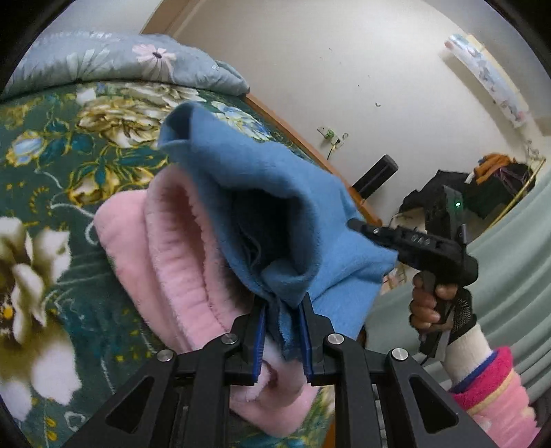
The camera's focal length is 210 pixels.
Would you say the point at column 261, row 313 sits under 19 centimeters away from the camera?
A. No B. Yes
B.
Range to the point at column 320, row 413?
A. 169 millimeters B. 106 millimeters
A.
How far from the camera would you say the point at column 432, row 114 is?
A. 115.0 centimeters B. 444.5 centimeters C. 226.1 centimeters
A.
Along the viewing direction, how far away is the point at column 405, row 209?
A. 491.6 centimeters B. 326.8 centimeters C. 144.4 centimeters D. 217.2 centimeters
C.
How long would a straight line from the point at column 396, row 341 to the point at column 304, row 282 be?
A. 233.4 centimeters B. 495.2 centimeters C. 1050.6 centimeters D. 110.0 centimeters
D.
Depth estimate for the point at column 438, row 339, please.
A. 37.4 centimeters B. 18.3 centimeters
B.
